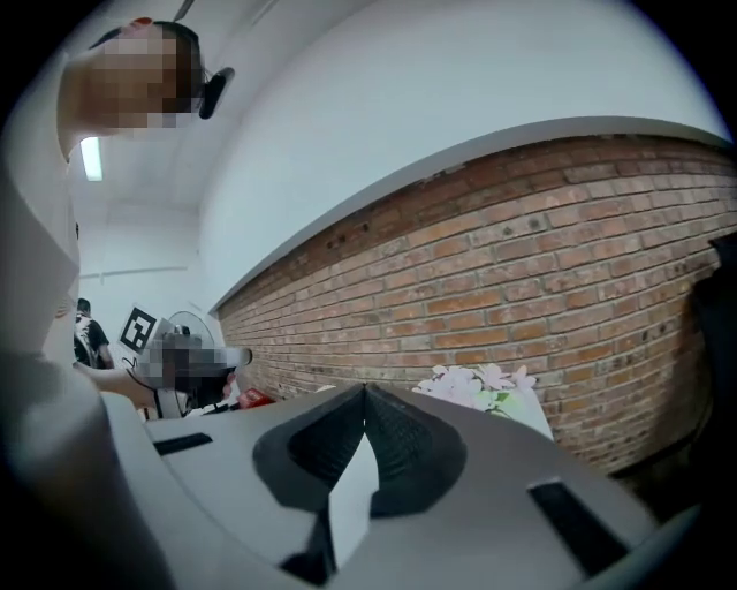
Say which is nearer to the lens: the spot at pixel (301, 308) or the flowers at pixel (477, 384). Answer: Depth-wise, of the spot at pixel (301, 308) and the flowers at pixel (477, 384), the nearer is the flowers at pixel (477, 384).
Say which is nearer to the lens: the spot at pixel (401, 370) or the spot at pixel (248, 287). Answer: Depth-wise, of the spot at pixel (401, 370) and the spot at pixel (248, 287), the nearer is the spot at pixel (401, 370).
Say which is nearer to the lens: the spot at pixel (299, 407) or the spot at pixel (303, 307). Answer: Depth-wise, of the spot at pixel (299, 407) and the spot at pixel (303, 307), the nearer is the spot at pixel (299, 407).
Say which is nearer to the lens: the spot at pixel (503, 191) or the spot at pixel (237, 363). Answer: Depth-wise, of the spot at pixel (503, 191) and the spot at pixel (237, 363), the nearer is the spot at pixel (237, 363).
